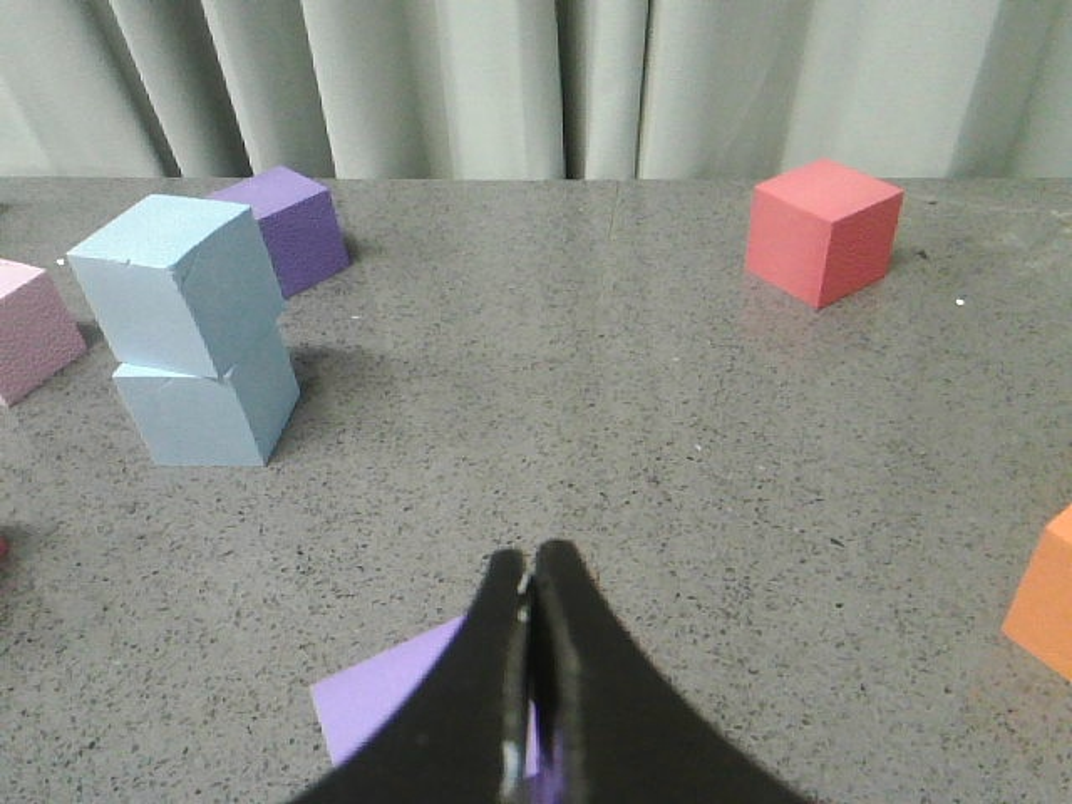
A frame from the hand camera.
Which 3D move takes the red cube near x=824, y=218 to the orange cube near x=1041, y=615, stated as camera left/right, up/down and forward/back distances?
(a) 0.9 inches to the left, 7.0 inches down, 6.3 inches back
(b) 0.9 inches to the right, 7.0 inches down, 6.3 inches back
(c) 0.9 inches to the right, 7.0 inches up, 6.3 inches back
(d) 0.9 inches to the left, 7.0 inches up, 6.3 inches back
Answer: b
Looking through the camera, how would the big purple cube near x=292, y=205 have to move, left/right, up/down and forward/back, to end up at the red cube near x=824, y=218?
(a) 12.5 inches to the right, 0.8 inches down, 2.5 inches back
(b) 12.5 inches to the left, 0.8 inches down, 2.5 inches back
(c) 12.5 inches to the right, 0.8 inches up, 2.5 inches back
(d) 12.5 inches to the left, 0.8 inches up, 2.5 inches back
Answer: a
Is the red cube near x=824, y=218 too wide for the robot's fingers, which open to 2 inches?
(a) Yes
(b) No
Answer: a
